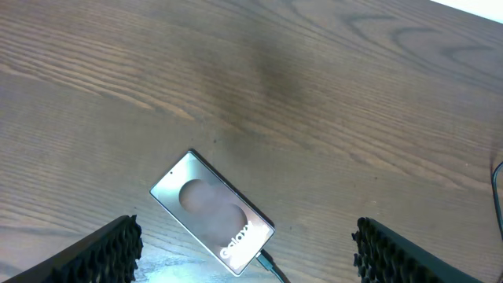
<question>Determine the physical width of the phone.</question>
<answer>Just about 8.2 centimeters.</answer>
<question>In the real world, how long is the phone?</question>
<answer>Roughly 16.2 centimeters at its longest.</answer>
